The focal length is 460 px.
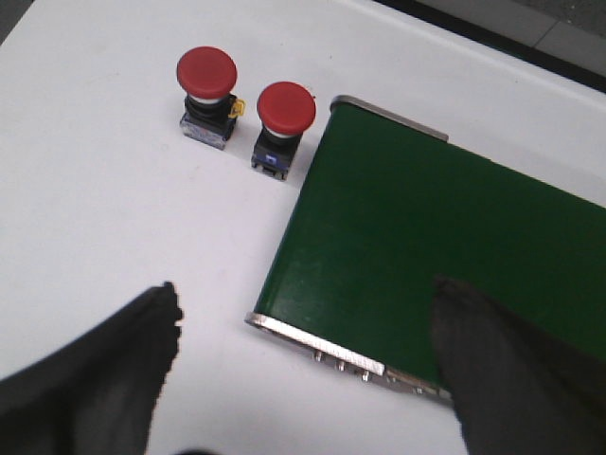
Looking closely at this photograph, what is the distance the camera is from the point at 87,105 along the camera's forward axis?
0.36 metres

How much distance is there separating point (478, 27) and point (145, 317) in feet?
1.43

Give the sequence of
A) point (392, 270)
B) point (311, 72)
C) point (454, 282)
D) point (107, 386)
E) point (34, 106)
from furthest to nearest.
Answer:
point (311, 72) → point (34, 106) → point (392, 270) → point (454, 282) → point (107, 386)

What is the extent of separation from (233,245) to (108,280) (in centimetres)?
8.7

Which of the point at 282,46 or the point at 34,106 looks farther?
the point at 282,46

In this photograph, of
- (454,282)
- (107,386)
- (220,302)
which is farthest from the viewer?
(220,302)

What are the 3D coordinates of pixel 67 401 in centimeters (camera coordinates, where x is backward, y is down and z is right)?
(-7.1, 2.9, -3.6)

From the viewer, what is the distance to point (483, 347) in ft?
0.31

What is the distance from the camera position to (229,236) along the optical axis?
1.116 feet

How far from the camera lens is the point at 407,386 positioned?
26.6 centimetres

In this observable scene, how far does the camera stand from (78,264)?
319mm

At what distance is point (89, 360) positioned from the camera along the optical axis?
0.260 feet

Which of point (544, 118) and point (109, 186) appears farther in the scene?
point (544, 118)

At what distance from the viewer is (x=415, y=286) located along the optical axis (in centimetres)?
27.8

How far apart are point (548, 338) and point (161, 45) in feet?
1.24

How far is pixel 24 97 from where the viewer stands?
1.164 ft

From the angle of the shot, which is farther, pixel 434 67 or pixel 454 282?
pixel 434 67

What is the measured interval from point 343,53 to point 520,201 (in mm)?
199

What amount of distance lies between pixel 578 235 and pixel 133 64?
0.35 metres

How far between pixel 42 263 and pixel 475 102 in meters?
0.37

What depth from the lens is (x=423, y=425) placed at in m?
0.32

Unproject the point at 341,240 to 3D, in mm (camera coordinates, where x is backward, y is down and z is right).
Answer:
(-281, 20, 23)

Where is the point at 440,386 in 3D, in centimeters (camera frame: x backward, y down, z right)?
(-26.1, 10.0, 7.6)
